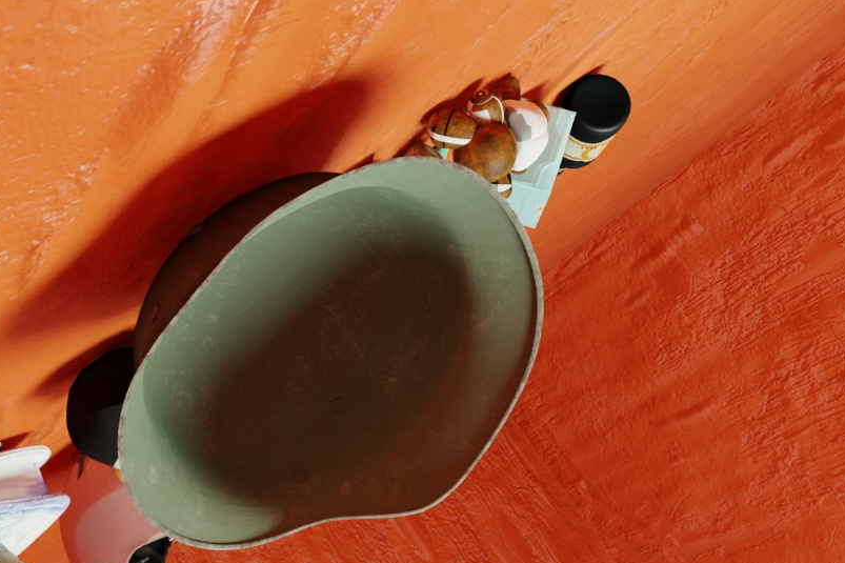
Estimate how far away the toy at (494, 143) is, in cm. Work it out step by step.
Edge pixels: (515, 77), (444, 159)
Physical span ~ 8.1 cm
Apparent span = sqrt((515 - 444)**2 + (159 - 77)**2) = 108 px
Focal length ~ 970 px
Distance from the camera = focal length * physical span / apparent span = 970 * 8.1 / 108 = 72.8 cm
